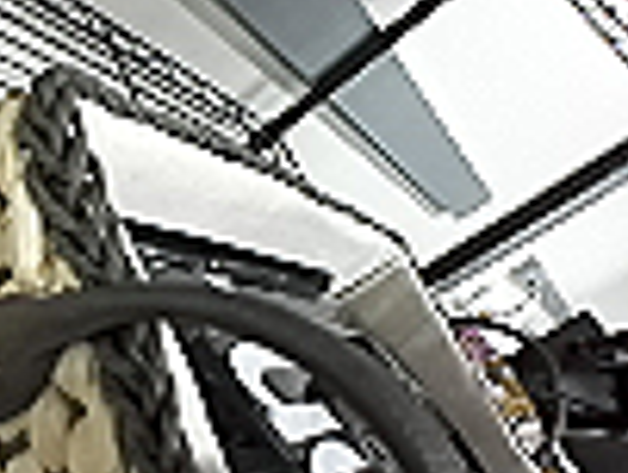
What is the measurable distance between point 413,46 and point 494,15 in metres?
0.151

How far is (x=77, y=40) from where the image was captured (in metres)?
0.614

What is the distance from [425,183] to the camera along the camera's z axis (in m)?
1.285

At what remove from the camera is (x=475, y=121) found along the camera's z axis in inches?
46.84

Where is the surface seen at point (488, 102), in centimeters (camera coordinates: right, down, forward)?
(35.3, -27.1, 115.1)

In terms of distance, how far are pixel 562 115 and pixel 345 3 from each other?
848 millimetres

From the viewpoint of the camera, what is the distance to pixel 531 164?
1537 mm

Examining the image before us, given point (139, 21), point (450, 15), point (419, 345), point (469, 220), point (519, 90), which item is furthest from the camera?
point (469, 220)

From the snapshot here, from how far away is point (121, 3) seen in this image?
26.07 inches

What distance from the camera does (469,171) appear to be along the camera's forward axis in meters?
1.342

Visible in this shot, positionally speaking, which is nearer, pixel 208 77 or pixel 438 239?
pixel 208 77

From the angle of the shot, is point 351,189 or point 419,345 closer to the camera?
point 419,345

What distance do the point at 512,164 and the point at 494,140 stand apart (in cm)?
20.5

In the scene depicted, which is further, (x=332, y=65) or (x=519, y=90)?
(x=519, y=90)

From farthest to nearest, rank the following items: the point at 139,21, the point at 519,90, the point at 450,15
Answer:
the point at 519,90 → the point at 450,15 → the point at 139,21

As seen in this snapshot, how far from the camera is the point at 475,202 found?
1.514m

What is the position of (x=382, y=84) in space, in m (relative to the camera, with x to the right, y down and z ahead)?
(0.109, -0.244, 0.906)

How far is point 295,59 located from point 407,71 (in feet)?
0.735

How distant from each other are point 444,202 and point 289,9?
84.3 cm

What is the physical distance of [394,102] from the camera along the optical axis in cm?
96.9

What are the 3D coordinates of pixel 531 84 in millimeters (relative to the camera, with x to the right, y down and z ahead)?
(448, -313, 1169)

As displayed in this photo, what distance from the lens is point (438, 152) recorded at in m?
1.190

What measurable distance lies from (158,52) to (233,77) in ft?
0.452
